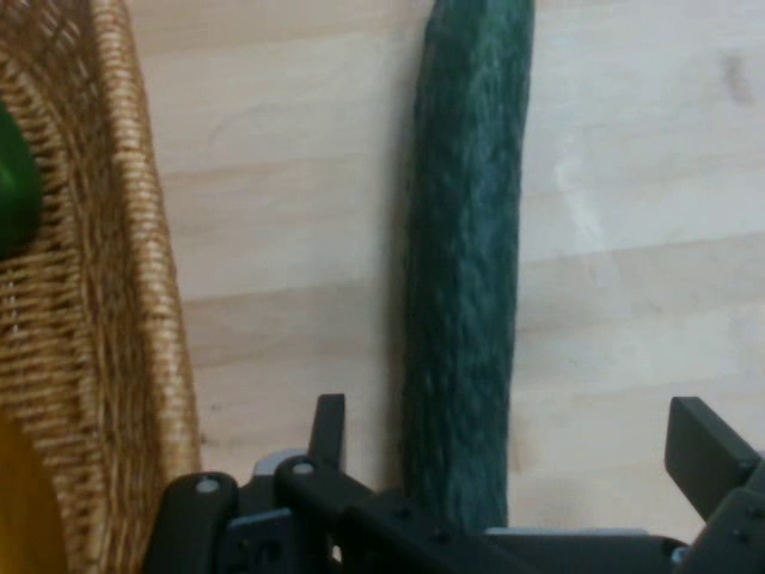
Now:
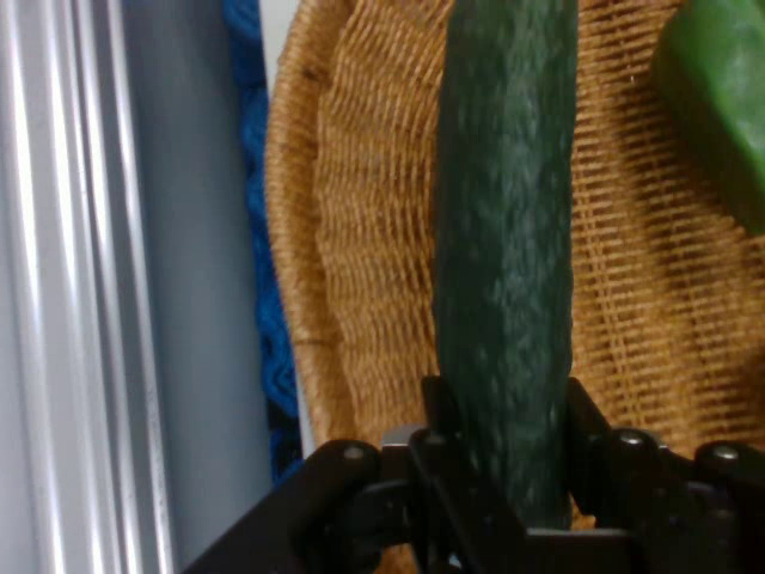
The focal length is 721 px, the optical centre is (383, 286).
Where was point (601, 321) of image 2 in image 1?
out of view
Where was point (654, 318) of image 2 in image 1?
out of view
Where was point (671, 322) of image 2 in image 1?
out of view
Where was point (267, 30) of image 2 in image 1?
out of view
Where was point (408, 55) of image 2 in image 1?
out of view
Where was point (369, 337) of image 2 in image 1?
out of view
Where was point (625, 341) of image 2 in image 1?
out of view
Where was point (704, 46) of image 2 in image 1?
out of view
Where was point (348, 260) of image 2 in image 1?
out of view
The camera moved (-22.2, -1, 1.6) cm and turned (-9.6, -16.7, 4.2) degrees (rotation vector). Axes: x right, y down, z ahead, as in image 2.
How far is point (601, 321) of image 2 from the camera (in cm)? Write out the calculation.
Same point in image 1: out of view, so can't triangulate
Depth by eye: about 28.4 cm
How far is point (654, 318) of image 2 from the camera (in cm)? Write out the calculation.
Same point in image 1: out of view, so can't triangulate
Depth by eye: about 27.9 cm
